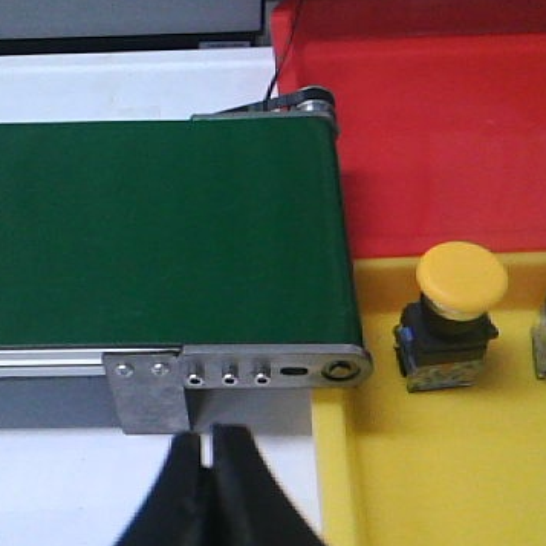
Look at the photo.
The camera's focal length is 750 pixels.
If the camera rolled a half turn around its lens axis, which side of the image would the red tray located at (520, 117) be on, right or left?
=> Left
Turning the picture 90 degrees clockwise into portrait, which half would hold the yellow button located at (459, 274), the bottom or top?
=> Bottom
